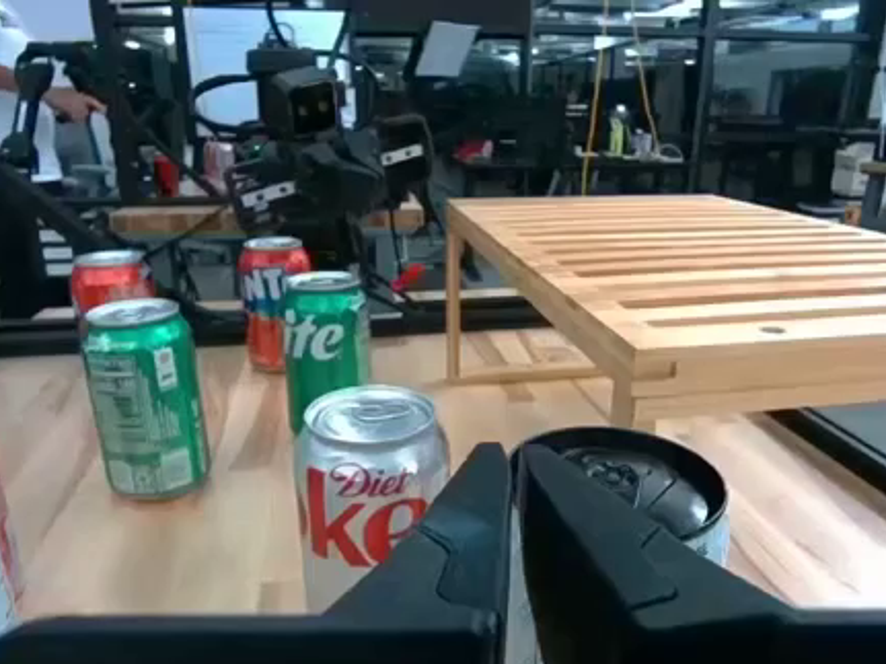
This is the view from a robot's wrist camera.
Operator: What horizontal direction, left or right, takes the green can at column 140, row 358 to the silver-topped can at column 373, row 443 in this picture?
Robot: Right
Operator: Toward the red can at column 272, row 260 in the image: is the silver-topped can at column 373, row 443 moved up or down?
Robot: Up
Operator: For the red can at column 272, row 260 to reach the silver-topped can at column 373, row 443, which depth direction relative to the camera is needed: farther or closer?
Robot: Closer
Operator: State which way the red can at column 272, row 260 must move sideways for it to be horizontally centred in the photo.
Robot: Right
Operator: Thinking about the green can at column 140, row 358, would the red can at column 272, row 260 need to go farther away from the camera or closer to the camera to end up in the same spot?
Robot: Closer
